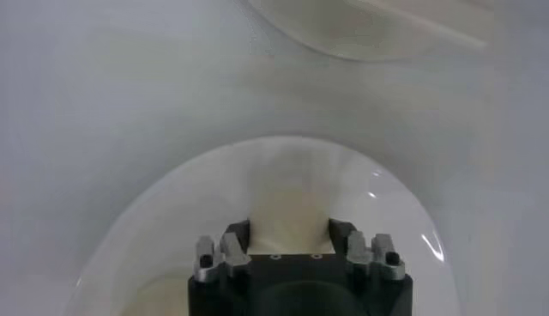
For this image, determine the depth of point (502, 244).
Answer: 11.6 inches.
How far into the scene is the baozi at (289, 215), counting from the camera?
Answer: 9.6 inches.
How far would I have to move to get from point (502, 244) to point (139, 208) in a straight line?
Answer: 13.8 inches.
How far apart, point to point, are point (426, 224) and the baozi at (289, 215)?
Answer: 4.6 inches.
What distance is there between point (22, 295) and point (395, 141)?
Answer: 12.8 inches.
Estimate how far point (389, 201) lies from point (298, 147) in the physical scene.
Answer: 3.7 inches.
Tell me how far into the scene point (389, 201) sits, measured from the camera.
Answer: 9.4 inches.
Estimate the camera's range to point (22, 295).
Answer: 7.9 inches.
